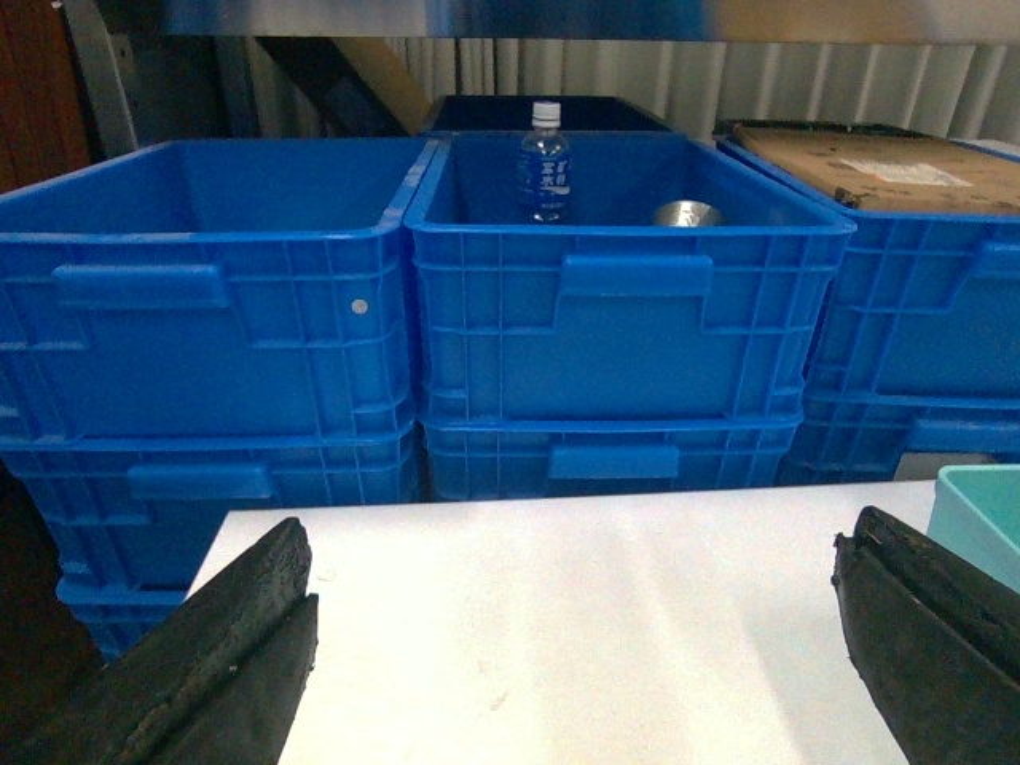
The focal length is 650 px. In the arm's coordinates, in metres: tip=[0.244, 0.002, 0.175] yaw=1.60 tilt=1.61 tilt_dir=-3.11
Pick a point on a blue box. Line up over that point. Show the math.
Blue box: at (608, 314)
Where the gripper would land: below the picture
Gap right in the picture ≈ 0.056 m
Gap up in the picture ≈ 0.361 m
Picture right, in the arm's axes = (cos(yaw), sin(yaw)) = (cos(1.60), sin(1.60)) = (-0.029, 1.000)
Picture up, in the arm's axes = (-sin(yaw), cos(yaw)) = (-1.000, -0.029)
Move = gap right × picture right + gap up × picture up = 0.056 × (-0.029, 1.000) + 0.361 × (-1.000, -0.029) = (-0.363, 0.046) m
Goal = tip + move = (0.244, 0.002) + (-0.363, 0.046) = (-0.119, 0.048) m
Length of the move = √((-0.363)² + 0.046²) = 0.366 m
Lined up already (within 0.02 m)? 0.366 ≥ 0.02, so no
